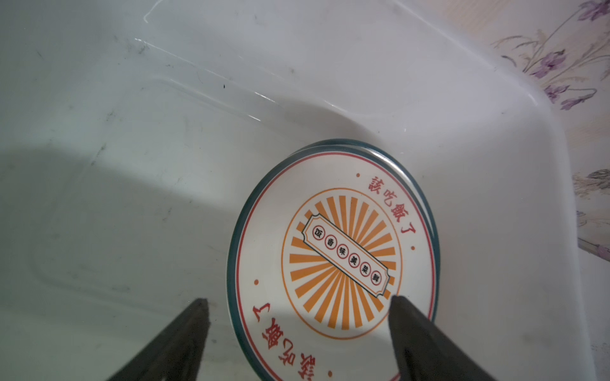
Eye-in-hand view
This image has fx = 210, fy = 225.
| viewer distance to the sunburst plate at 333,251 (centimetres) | 18 |
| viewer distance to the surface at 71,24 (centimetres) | 18 |
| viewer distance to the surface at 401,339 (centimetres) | 9 |
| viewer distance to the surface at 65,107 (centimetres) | 19 |
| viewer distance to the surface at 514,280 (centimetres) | 16 |
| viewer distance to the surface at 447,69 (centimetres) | 17 |
